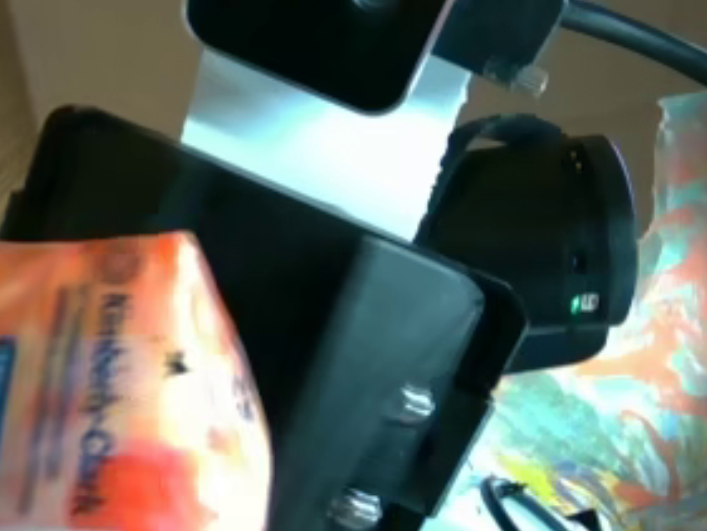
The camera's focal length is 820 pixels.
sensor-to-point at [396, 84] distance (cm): 14
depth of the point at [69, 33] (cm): 84
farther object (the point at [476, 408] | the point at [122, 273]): point at [476, 408]
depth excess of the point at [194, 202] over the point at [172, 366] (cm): 7
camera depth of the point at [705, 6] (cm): 91
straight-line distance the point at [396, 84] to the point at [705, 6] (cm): 88
